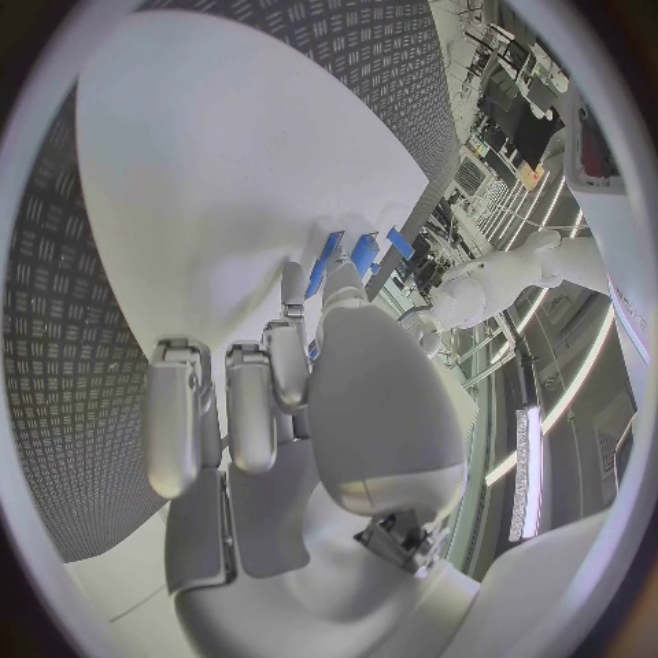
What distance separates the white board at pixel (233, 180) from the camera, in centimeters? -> Seen from the camera, the white board at pixel (233, 180) lies at a depth of 5.7 centimeters.
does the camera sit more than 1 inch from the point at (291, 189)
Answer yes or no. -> Yes
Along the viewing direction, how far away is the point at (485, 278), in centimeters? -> From where the picture was taken, the point at (485, 278) is about 31.3 centimeters away.
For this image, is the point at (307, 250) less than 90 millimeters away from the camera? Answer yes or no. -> No
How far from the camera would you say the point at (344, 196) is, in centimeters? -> In camera coordinates, the point at (344, 196) has a depth of 11.7 centimeters.
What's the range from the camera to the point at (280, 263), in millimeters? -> The camera sees the point at (280, 263) at a depth of 115 millimeters.
